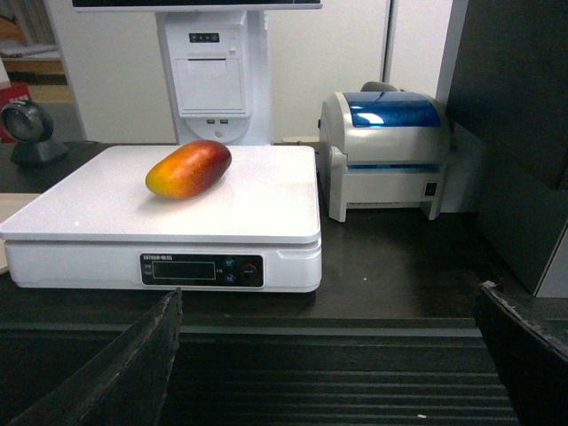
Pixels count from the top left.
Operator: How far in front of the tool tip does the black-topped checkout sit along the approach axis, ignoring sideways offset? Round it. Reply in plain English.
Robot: Approximately 20 cm.
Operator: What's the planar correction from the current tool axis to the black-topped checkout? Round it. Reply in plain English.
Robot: I'd say 9 cm right and 26 cm down.
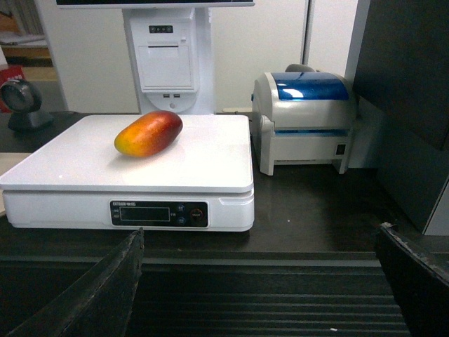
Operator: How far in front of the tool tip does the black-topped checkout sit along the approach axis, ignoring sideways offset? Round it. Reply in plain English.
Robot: Approximately 20 cm.
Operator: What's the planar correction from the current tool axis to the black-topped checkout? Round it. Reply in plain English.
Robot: I'd say 9 cm right and 25 cm down.
